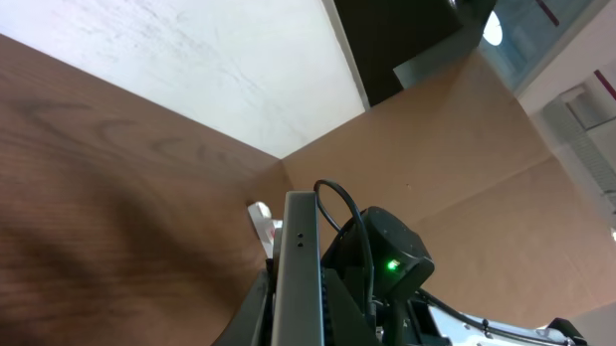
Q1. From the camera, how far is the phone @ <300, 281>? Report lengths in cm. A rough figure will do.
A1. 7 cm, roughly.

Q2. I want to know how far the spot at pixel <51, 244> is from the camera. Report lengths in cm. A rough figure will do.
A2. 31 cm from the camera.

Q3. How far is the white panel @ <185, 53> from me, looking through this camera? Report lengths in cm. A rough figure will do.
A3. It's 54 cm away.

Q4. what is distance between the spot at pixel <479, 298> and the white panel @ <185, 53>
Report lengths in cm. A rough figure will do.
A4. About 98 cm.

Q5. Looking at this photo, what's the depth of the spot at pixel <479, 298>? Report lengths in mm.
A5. Its depth is about 925 mm.

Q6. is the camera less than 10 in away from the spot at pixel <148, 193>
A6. No

